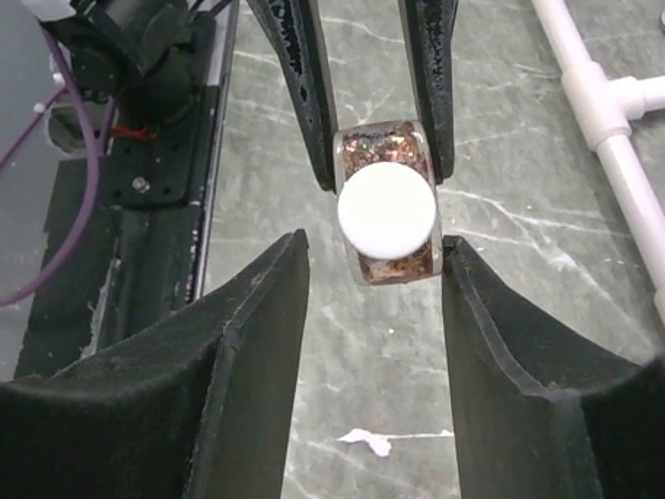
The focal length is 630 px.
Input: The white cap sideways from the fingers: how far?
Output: 0.4 centimeters right
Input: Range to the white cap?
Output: 12.5 centimeters
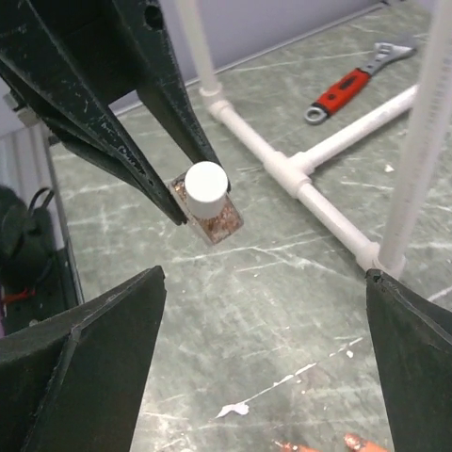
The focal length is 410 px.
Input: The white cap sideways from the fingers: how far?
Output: 2.1 centimeters left
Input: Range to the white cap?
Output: 14.8 centimeters
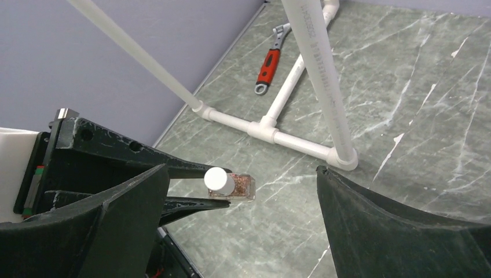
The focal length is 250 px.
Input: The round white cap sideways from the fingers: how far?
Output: 1.6 centimeters left
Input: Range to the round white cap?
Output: 17.3 centimeters
